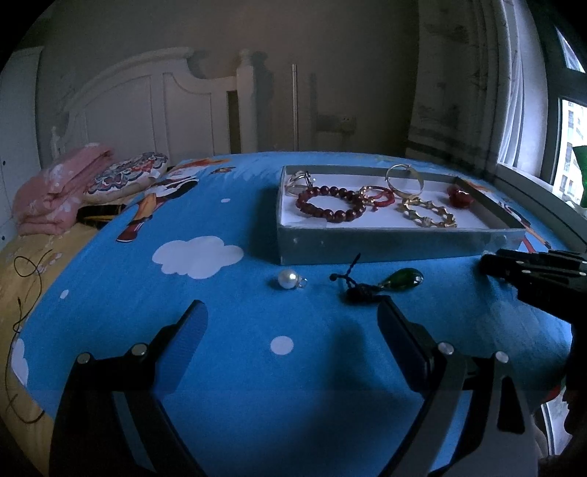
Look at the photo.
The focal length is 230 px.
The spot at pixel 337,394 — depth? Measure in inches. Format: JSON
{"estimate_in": 3.5}
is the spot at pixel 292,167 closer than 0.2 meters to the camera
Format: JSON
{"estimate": false}
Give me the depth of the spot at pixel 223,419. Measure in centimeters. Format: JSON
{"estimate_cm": 7.8}
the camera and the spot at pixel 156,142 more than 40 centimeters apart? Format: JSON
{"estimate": true}
